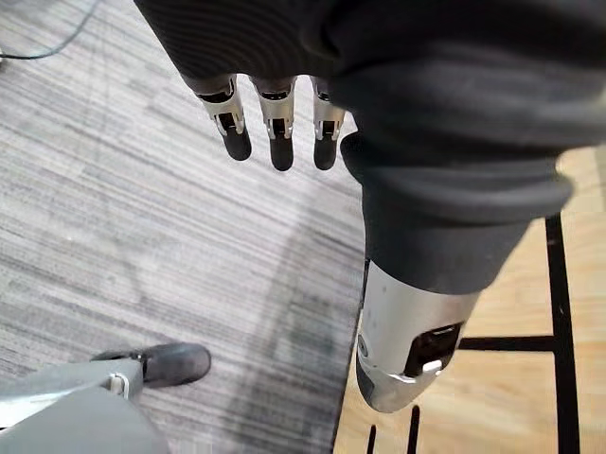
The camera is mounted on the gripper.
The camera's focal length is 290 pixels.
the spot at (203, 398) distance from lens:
44 cm.
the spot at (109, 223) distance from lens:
48 cm.
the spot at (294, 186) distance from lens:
61 cm.
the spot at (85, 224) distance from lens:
47 cm.
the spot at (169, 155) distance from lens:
55 cm.
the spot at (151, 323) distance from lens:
45 cm.
